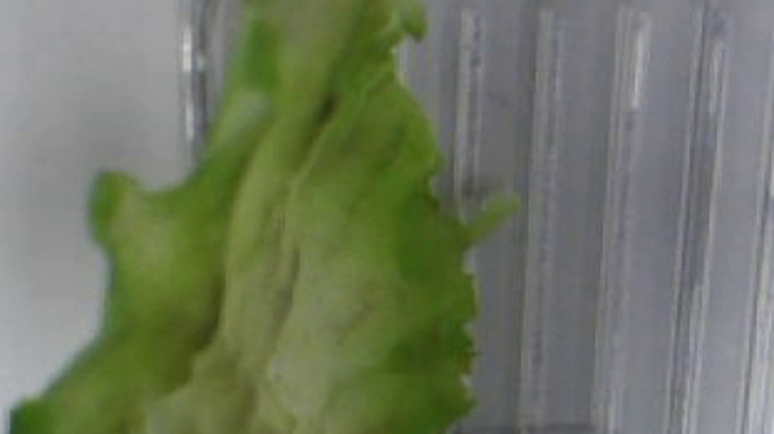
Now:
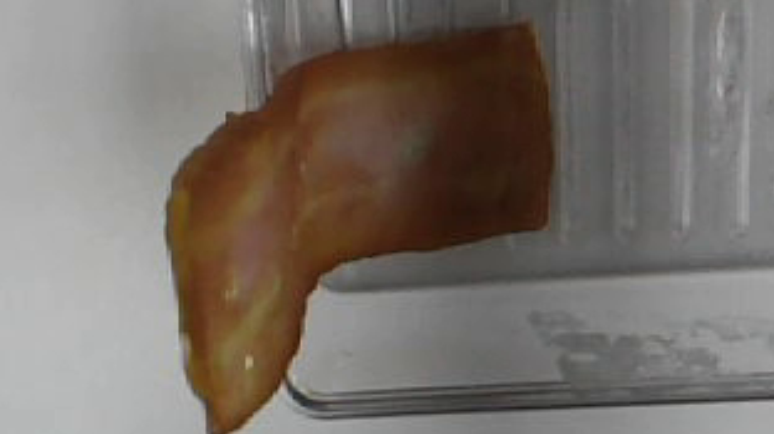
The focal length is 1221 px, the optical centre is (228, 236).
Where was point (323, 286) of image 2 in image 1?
out of view
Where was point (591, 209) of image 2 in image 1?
out of view
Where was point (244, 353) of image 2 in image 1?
out of view
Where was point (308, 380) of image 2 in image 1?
out of view
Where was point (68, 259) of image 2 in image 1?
out of view
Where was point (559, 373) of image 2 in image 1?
out of view
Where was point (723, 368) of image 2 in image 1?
out of view
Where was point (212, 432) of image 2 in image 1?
out of view
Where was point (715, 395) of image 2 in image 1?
out of view
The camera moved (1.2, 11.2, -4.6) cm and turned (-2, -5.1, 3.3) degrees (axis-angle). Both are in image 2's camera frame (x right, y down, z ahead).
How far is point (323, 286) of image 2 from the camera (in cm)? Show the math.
Match in image 1: out of view, so can't triangulate
Depth ≈ 25.8 cm
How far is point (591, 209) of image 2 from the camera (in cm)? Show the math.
Match in image 1: out of view, so can't triangulate
Depth ≈ 25.1 cm
